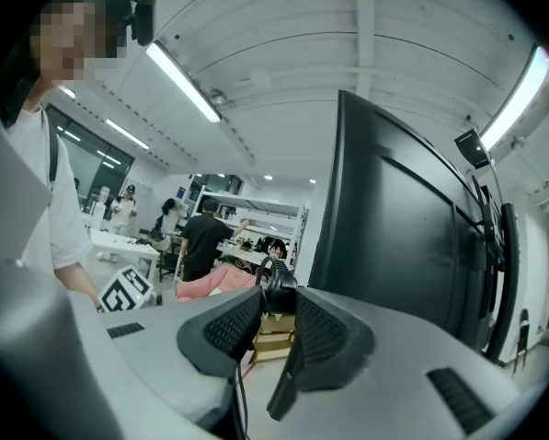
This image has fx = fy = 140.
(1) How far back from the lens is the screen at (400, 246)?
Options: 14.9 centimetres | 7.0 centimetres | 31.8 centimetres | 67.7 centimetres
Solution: 14.9 centimetres
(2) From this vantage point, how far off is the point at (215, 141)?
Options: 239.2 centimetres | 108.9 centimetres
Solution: 239.2 centimetres
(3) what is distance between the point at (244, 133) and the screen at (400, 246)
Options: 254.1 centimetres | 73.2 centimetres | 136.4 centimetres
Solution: 254.1 centimetres
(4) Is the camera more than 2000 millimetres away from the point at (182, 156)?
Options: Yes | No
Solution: Yes
